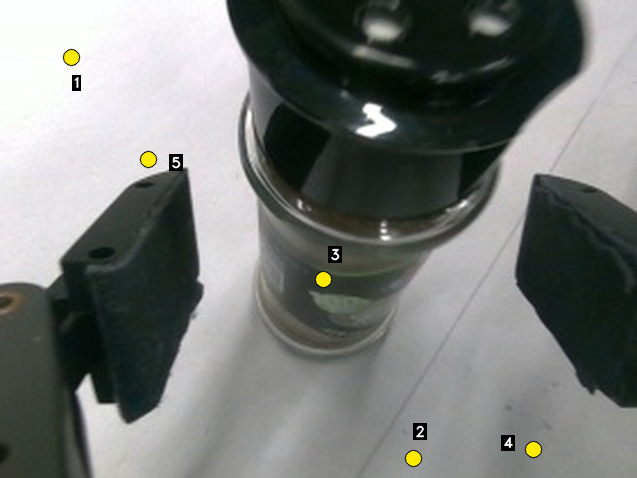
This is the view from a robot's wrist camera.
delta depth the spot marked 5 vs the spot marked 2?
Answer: 34mm
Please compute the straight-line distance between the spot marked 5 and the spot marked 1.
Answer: 53mm
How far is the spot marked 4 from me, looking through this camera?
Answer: 132mm
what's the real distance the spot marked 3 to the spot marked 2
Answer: 69mm
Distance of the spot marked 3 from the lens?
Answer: 89mm
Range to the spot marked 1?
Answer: 177mm
